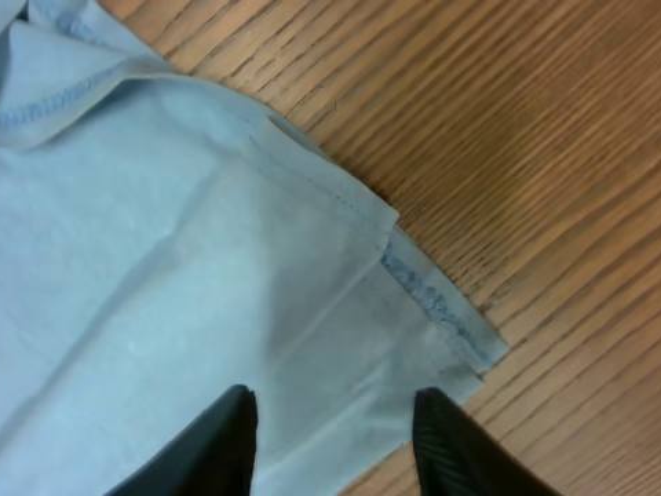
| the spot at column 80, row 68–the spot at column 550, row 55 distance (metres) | 0.166 |
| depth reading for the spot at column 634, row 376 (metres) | 0.188 |
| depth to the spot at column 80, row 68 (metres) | 0.157 |
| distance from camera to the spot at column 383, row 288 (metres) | 0.178 |
